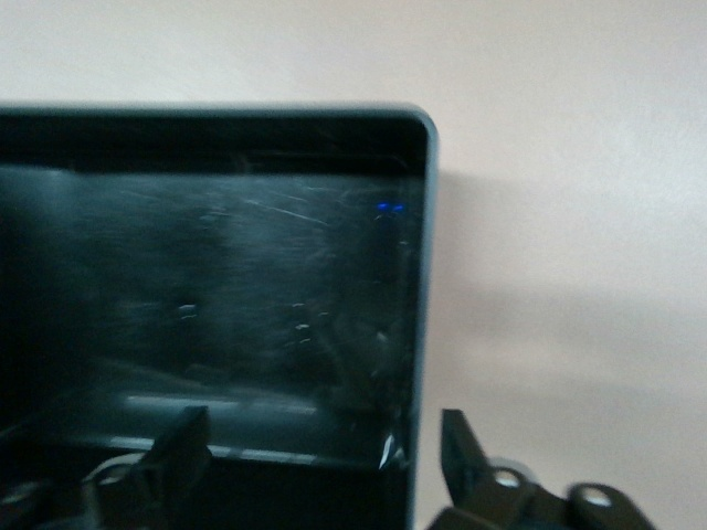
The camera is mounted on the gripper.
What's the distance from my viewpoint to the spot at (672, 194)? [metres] 0.258
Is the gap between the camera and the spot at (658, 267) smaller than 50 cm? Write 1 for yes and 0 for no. 1
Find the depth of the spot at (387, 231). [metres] 0.277
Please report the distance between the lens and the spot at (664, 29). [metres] 0.245
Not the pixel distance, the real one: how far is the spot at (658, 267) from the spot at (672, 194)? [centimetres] 4.5
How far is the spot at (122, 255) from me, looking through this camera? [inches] 11.7
